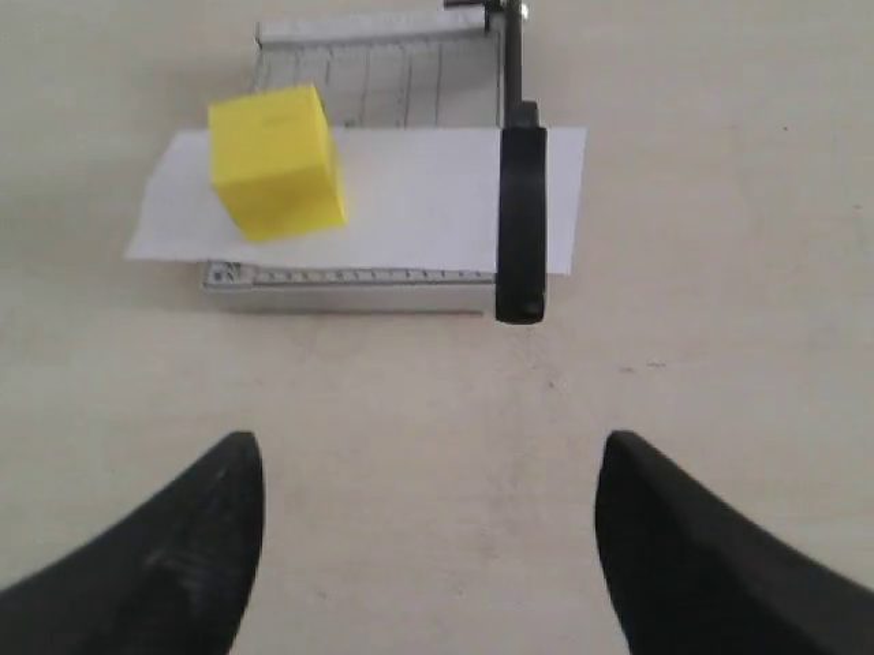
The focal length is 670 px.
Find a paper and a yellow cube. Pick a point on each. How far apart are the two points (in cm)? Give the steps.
Paper: at (419, 187), depth ≈ 40.6 cm
Yellow cube: at (275, 163), depth ≈ 35.1 cm
Gap across the image ≈ 7.4 cm
Depth gap = 40.6 - 35.1 = 5.5 cm
Straight-line distance = √(gap across the image² + depth gap²) = √(7.4² + 5.5²) = 9.2 cm
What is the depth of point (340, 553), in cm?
35.2
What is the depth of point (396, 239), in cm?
39.1
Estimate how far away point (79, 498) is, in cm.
38.3
